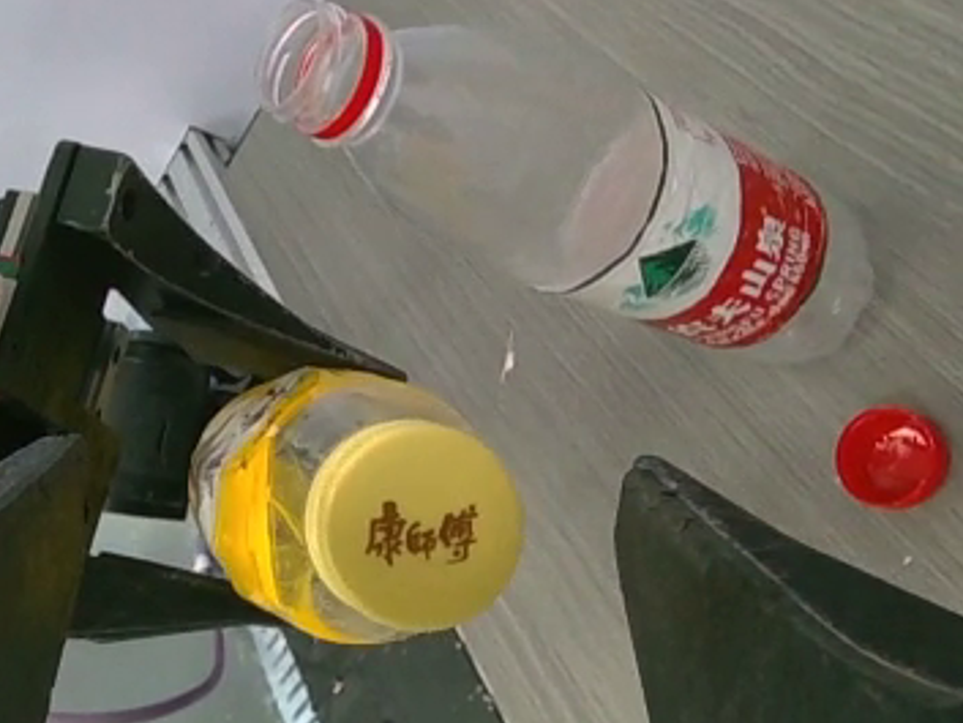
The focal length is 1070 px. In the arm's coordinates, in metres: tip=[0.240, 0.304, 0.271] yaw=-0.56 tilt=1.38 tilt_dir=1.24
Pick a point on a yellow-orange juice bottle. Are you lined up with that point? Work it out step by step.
Yellow-orange juice bottle: pixel (353, 508)
Going straight down, the gripper lands at: (346, 466)
Error right in the image: about 0.000 m
Error up in the image: about -0.006 m
Image right, in the arm's axes = (cos(yaw), sin(yaw)) = (cos(-0.56), sin(-0.56)) = (0.847, -0.531)
Image up, in the arm's axes = (-sin(yaw), cos(yaw)) = (0.531, 0.847)
Move = error right * image right + error up * image up = 0.000 * (0.847, -0.531) + (-0.006) * (0.531, 0.847) = (-0.003, -0.005) m
Target = tip + move = (0.240, 0.304) + (-0.003, -0.005) = (0.237, 0.299) m
Distance to move = sqrt((-0.003)^2 + (-0.005)^2) = 0.006 m
Lined up (within 0.02 m)? 0.006 < 0.02, so yes
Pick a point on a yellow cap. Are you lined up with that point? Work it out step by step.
Yellow cap: pixel (413, 503)
Going straight down, the gripper lands at: (346, 466)
Error right in the image: about 0.005 m
Error up in the image: about -0.005 m
Image right, in the arm's axes = (cos(yaw), sin(yaw)) = (cos(-0.56), sin(-0.56)) = (0.847, -0.531)
Image up, in the arm's axes = (-sin(yaw), cos(yaw)) = (0.531, 0.847)
Move = error right * image right + error up * image up = 0.005 * (0.847, -0.531) + (-0.005) * (0.531, 0.847) = (0.002, -0.007) m
Target = tip + move = (0.240, 0.304) + (0.002, -0.007) = (0.242, 0.297) m
Distance to move = sqrt(0.002^2 + (-0.007)^2) = 0.007 m
Lined up (within 0.02 m)? 0.007 < 0.02, so yes
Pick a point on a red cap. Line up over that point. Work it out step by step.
Red cap: pixel (893, 454)
Going straight down, the gripper lands at: (346, 466)
Error right in the image: about -0.029 m (measured parallel to the ground, though from here the point appears right of the landing spot)
Error up in the image: about 0.057 m
Image right, in the arm's axes = (cos(yaw), sin(yaw)) = (cos(-0.56), sin(-0.56)) = (0.847, -0.531)
Image up, in the arm's axes = (-sin(yaw), cos(yaw)) = (0.531, 0.847)
Move = error right * image right + error up * image up = -0.029 * (0.847, -0.531) + 0.057 * (0.531, 0.847) = (0.006, 0.064) m
Target = tip + move = (0.240, 0.304) + (0.006, 0.064) = (0.246, 0.368) m
Distance to move = sqrt(0.006^2 + 0.064^2) = 0.064 m
Already lined up (within 0.02 m)? 0.064 >= 0.02, so no
